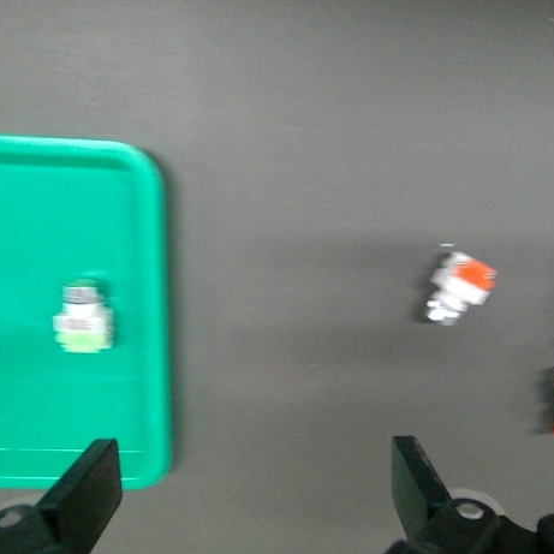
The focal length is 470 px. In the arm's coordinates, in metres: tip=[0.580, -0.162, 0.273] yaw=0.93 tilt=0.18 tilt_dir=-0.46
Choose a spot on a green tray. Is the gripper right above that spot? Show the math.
Green tray: at (10, 218)
Going straight down, the gripper lands at: (265, 281)
Gap right in the image ≈ -0.222 m
Gap up in the image ≈ 0.064 m
Image right, in the arm's axes = (cos(yaw), sin(yaw)) = (cos(0.93), sin(0.93)) = (0.598, 0.802)
Image up, in the arm's axes = (-sin(yaw), cos(yaw)) = (-0.802, 0.598)
Move = gap right * image right + gap up * image up = -0.222 * (0.598, 0.802) + 0.064 * (-0.802, 0.598) = (-0.184, -0.140) m
New position = tip + move = (0.580, -0.162) + (-0.184, -0.140) = (0.396, -0.302) m
Length of the move = sqrt((-0.184)^2 + (-0.140)^2) = 0.231 m
Lined up (within 0.02 m)? 0.231 >= 0.02, so no
